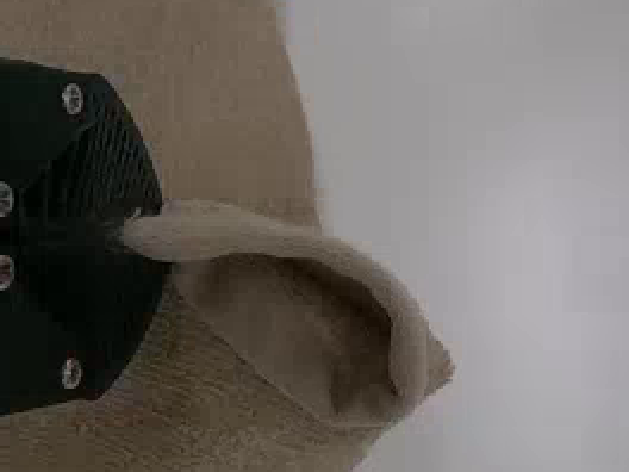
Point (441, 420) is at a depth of 0.322 meters.
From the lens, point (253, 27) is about 0.379 meters away.
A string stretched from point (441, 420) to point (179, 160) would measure 0.127 meters.
